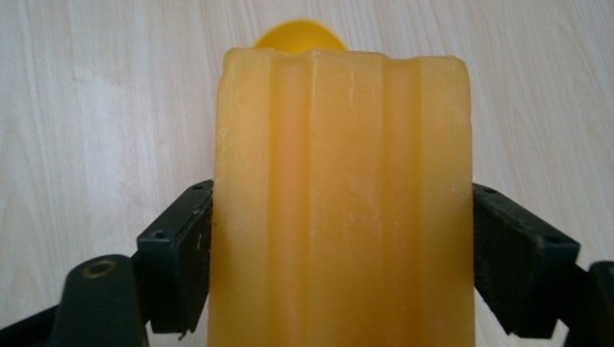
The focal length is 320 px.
depth reading for the surface at (342, 223) - 3 inches
the ribbed amber soap-like bar at pixel (341, 203) camera distance - 3 inches
the surface at (356, 19) camera distance - 10 inches
the ribbed amber soap-like bar at pixel (341, 203) / the surface at (416, 16) distance - 9 inches
the surface at (416, 16) depth estimate - 10 inches
